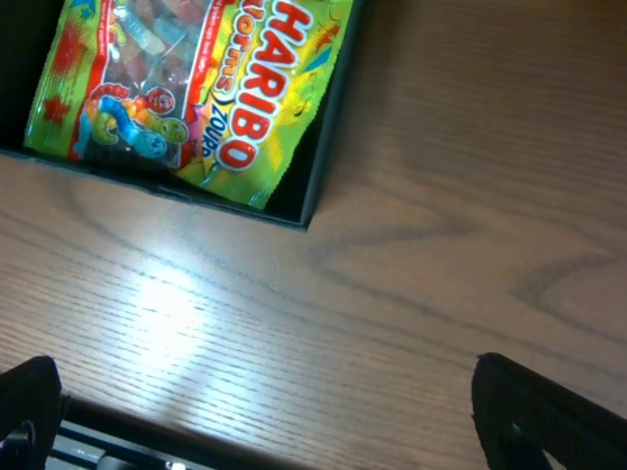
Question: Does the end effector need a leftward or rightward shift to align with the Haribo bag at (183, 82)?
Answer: left

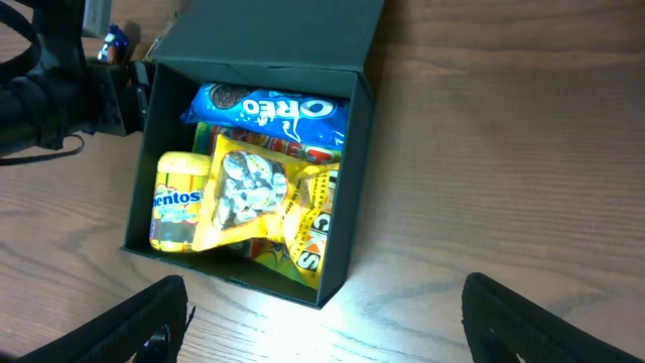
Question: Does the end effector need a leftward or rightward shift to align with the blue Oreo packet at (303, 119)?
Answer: left

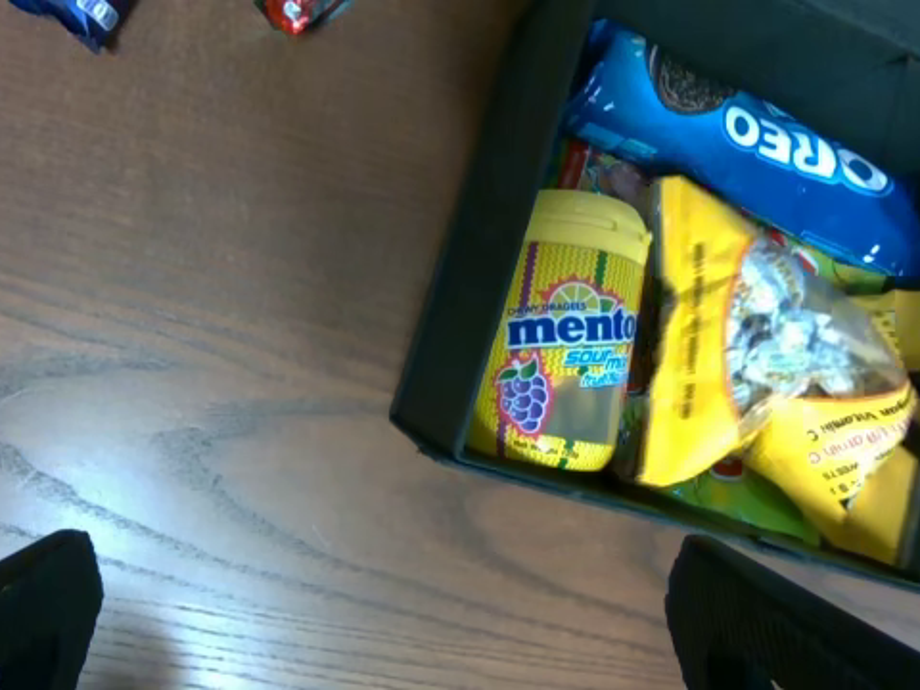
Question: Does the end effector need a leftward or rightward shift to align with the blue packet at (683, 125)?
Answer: right

